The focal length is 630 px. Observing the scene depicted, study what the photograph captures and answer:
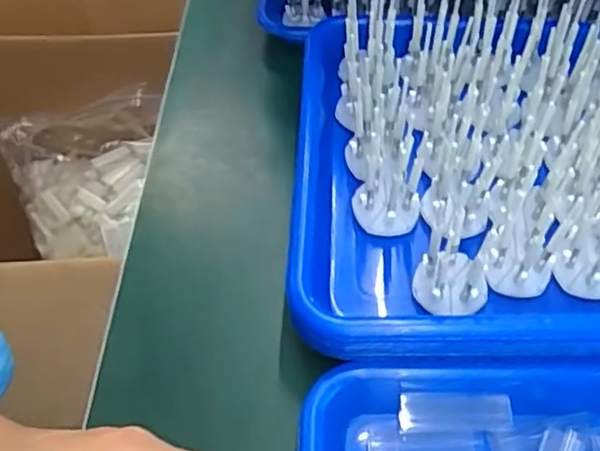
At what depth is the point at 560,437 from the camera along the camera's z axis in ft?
0.997

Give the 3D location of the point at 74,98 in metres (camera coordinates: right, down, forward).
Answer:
(-0.302, -0.177, 0.893)

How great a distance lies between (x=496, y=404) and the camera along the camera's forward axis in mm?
318

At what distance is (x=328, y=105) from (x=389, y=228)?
0.108m

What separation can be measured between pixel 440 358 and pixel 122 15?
767 millimetres

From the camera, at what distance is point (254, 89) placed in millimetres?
519

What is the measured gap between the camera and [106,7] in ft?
2.982

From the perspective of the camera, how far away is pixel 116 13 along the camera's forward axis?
0.913m

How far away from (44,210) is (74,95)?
187mm

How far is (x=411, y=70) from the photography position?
431 mm

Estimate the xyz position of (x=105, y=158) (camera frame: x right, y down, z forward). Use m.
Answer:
(-0.281, -0.104, 0.974)

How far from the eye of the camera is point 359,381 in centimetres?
32.3

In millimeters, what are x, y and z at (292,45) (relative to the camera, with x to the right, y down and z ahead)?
(-4, -141, 484)

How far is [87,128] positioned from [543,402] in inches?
30.49

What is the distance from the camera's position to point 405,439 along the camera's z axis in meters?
0.316

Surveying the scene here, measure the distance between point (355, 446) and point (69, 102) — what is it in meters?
0.730

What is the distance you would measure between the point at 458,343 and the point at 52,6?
32.57 inches

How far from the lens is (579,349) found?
1.029 ft
